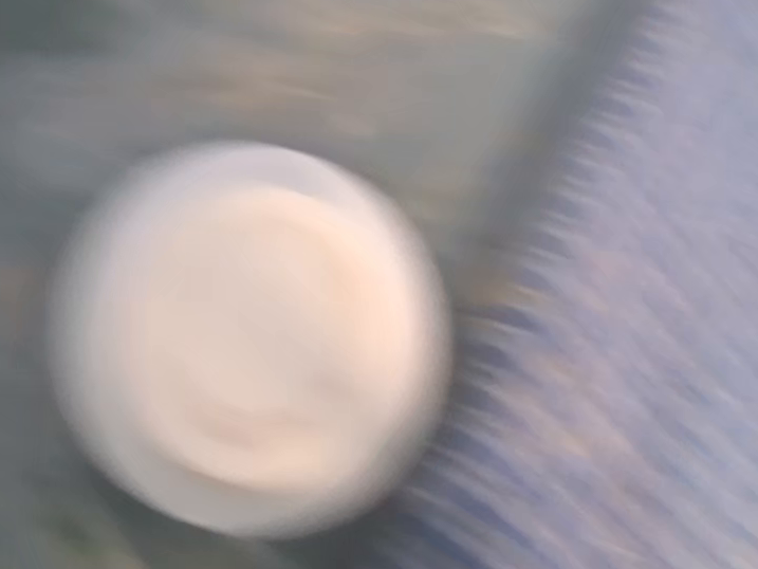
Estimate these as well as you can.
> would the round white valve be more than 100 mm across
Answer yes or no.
no
